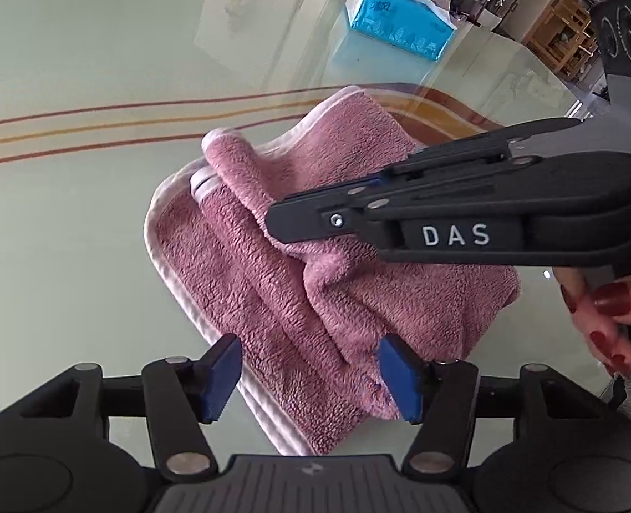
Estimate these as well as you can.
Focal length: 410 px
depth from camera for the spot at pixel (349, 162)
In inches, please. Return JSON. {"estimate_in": 8.3}
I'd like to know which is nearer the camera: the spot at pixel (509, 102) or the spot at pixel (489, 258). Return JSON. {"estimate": "spot at pixel (489, 258)"}
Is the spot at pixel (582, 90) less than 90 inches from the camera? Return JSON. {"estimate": false}
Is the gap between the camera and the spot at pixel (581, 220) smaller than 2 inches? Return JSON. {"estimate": false}
